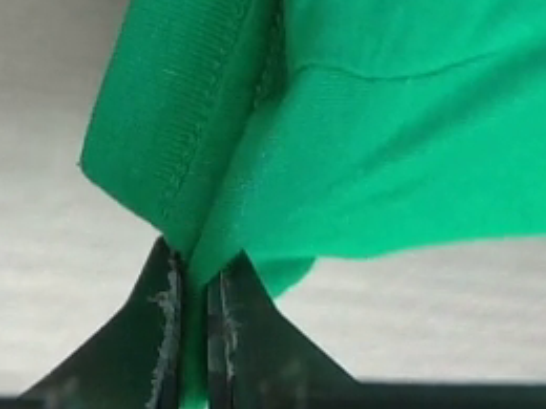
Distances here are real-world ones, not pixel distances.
distance between the spot at (523, 254) and the spot at (324, 158) = 85 millimetres
farthest of the spot at (66, 175) and the spot at (498, 137) = The spot at (498, 137)
greater camera distance (the spot at (467, 238), the spot at (324, 158)) = The spot at (467, 238)
depth to the spot at (9, 154) = 183 millimetres
the spot at (523, 254) camera distance = 253 millimetres
the spot at (494, 108) observed depth = 217 millimetres
